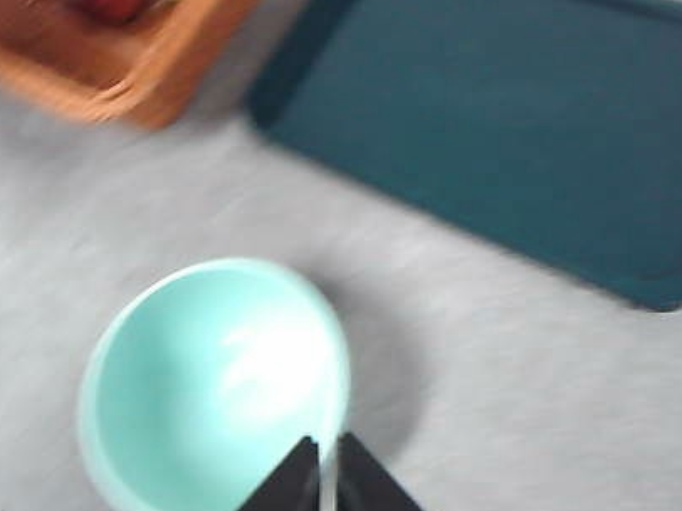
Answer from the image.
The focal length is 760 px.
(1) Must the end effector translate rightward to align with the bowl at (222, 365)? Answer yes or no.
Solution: No.
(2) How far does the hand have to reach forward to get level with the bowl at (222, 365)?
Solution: Around 24.4 centimetres forward.
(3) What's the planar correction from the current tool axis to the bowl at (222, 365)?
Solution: Move the gripper 5.3 centimetres left and 11.1 centimetres down.
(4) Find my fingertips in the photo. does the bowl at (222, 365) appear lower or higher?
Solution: In the photo, the bowl at (222, 365) appears higher than the fingertips.
